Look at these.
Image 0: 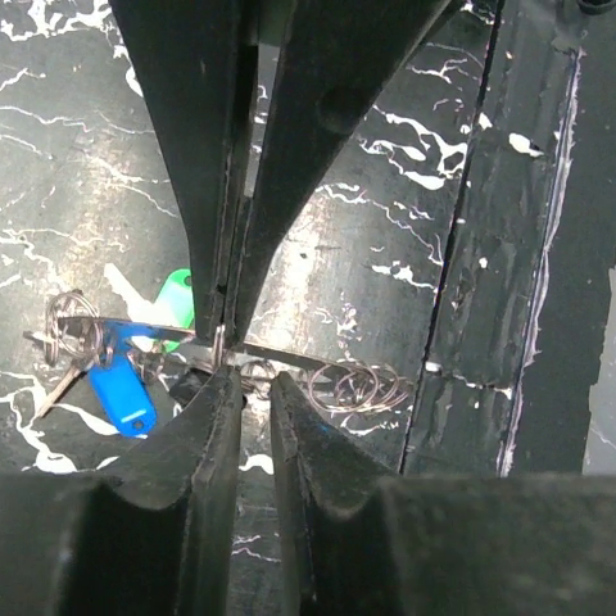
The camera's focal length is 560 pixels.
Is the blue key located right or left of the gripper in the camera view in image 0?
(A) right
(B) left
B
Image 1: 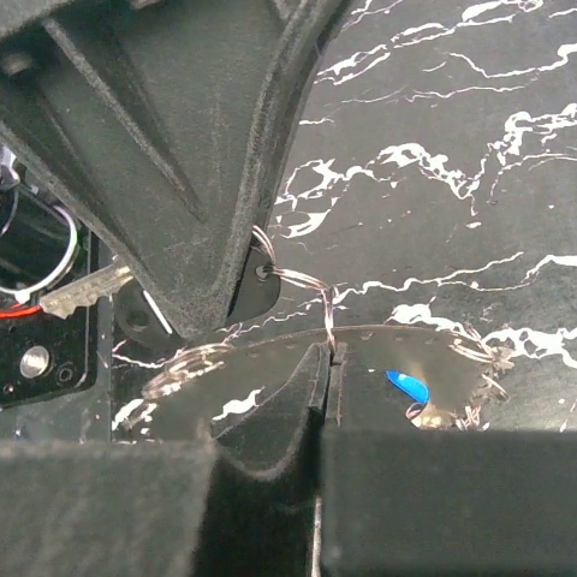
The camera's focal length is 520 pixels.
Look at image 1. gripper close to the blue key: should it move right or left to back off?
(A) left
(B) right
A
